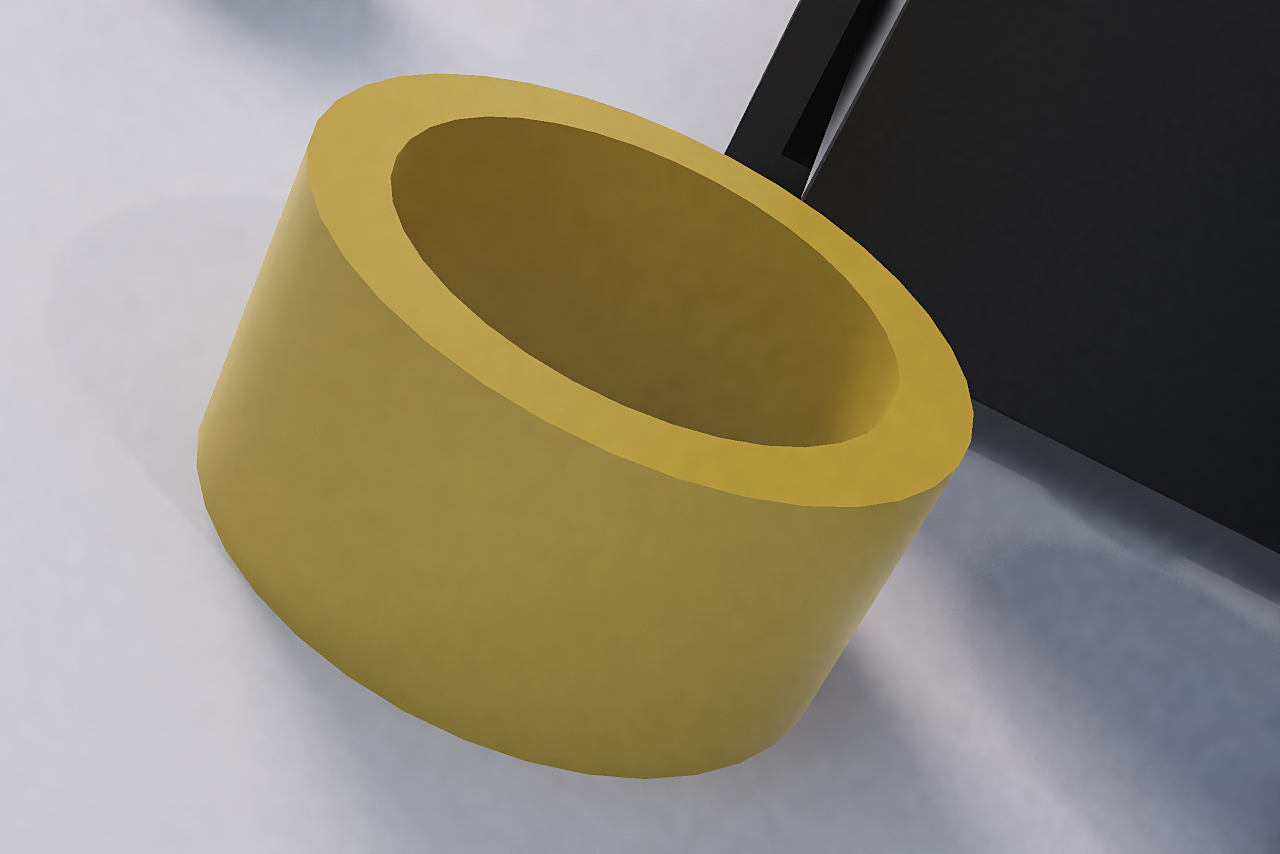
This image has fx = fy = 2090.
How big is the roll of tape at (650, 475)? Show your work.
Real span ≈ 9.3 cm
Opposite edges: (256, 278), (879, 590)
Span in pixels = √((879 − 256)² + (590 − 278)²) = 697 px
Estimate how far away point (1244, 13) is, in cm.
34.1
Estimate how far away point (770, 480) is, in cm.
25.5
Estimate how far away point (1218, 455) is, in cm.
37.7
